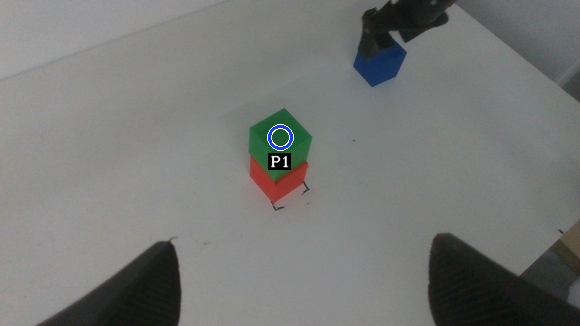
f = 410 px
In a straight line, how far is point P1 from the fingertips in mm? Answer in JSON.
{"answer_mm": 323}
